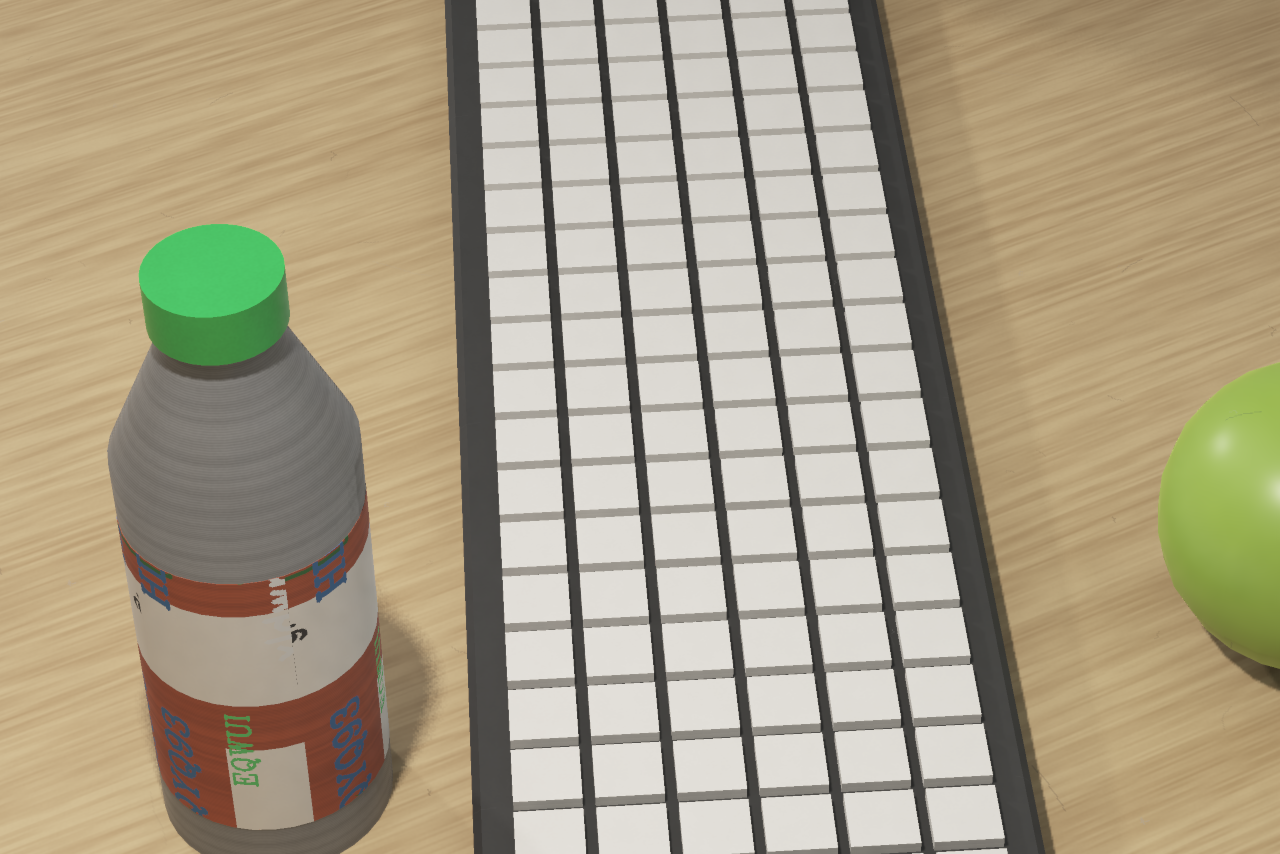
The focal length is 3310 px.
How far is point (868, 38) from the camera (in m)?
0.982
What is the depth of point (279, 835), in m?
0.760
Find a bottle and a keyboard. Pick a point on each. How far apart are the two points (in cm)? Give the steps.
Bottle: pixel (249, 560), depth ~ 70.0 cm
Keyboard: pixel (712, 446), depth ~ 85.2 cm
Offset across the image ~ 10.4 cm
Depth offset = 85.2 - 70.0 = 15.2 cm
Total distance = sqrt(offset across the image**2 + depth offset**2) = sqrt(10.4**2 + 15.2**2) = 18.4 cm
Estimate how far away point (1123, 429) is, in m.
0.876
